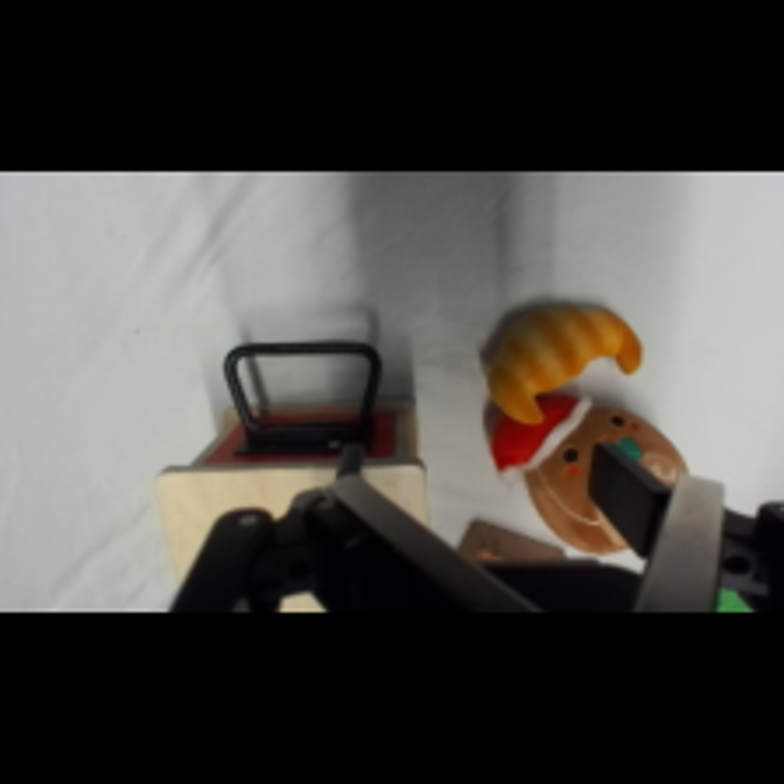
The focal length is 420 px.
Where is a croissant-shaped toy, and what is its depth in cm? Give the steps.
Location: (544, 348)
Edges: (490, 391), (622, 320)
Size in the image = √((622 - 490)² + (391 - 320)²) = 150 px
Actual size ≈ 10.7 cm
Depth = focal length · actual size / size in the image = 420 · 10.7 / 150 = 30.0 cm
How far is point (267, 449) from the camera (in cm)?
27.4
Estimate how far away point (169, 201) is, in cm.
29.3
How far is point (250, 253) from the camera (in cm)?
30.3
